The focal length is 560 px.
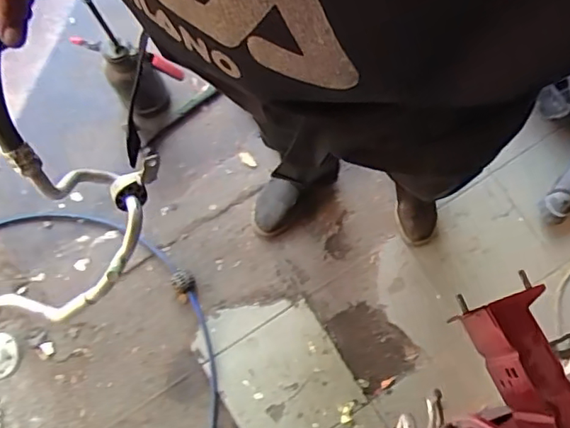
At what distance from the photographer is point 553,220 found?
139.7 centimetres

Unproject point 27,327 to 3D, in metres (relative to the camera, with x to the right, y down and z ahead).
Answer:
(-0.650, 0.286, 1.464)

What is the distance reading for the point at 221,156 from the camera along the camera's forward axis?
1518 mm

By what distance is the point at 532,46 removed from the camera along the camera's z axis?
0.921ft

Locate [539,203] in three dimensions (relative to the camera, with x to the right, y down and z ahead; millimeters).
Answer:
(661, -27, 1410)

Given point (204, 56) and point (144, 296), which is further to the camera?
point (144, 296)

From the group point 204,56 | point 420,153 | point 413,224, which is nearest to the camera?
point 204,56

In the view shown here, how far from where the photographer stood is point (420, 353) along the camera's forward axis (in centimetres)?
139.3

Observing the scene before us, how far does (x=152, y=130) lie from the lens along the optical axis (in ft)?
5.05

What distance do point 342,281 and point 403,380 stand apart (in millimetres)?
289

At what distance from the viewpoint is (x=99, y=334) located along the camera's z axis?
1446mm

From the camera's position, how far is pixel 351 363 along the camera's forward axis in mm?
1397

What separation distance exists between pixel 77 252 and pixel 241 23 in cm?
133.1

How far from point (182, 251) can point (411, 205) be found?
598 mm

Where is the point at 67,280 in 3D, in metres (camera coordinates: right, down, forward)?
(-0.551, 0.169, 1.466)

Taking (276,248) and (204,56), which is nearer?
(204,56)

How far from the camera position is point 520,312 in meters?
0.61

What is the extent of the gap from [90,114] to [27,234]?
1.158 feet

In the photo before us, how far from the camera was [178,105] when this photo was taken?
1536 mm

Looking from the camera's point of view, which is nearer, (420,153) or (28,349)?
(420,153)

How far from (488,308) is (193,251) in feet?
3.19

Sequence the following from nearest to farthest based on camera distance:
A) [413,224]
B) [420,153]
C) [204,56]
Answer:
[204,56] < [420,153] < [413,224]

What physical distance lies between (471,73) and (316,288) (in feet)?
3.83
